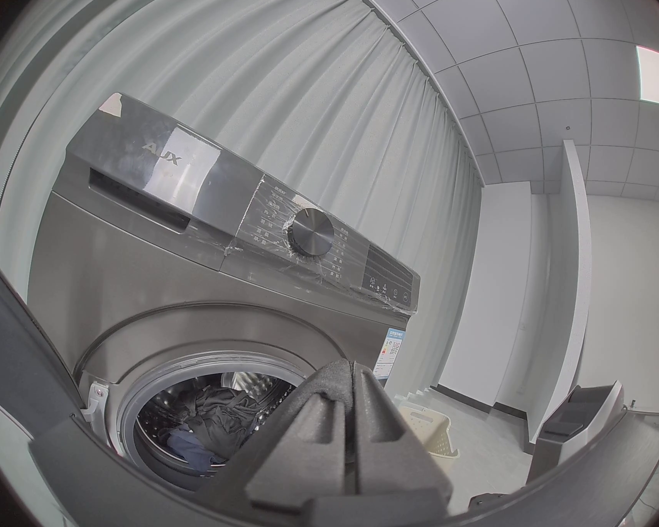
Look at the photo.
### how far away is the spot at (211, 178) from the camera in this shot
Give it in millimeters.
approximately 177 mm

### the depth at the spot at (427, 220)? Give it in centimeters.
approximately 142.6 cm

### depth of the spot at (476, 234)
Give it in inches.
approximately 88.4 in

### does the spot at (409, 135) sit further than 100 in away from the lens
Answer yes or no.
no

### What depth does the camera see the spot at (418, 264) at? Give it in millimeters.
approximately 1402 mm

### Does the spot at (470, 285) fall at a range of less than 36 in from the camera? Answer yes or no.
no

